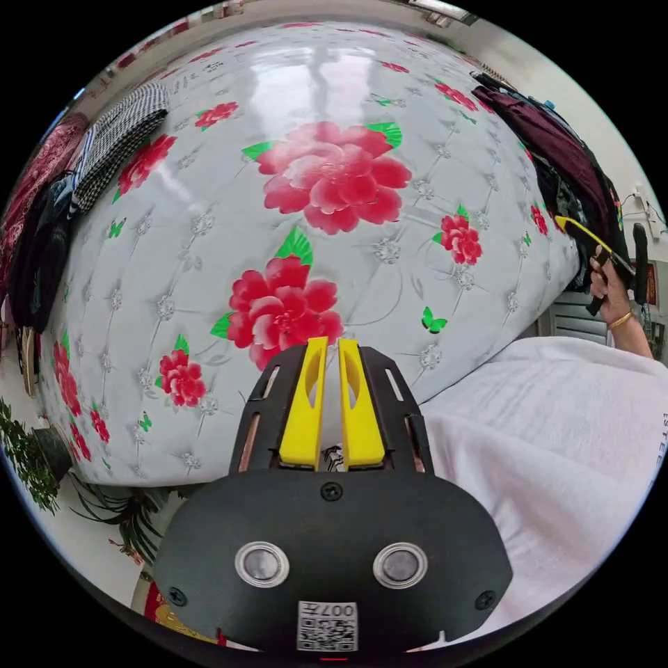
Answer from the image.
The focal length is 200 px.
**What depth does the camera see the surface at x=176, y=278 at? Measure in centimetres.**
The distance between the lens and the surface at x=176, y=278 is 18.7 centimetres.

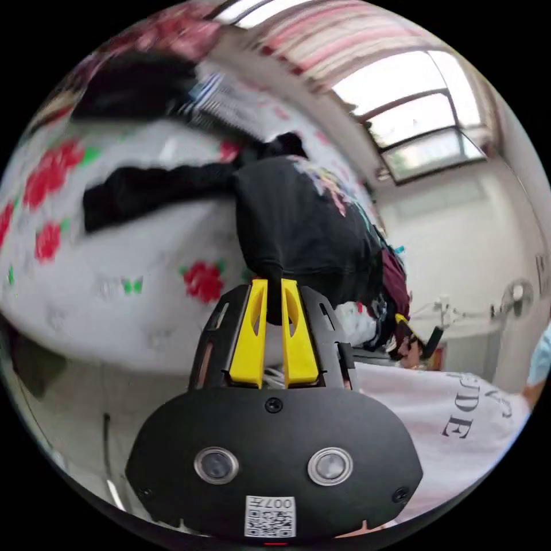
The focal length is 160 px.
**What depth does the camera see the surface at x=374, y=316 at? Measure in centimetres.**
The distance between the lens and the surface at x=374, y=316 is 88.0 centimetres.

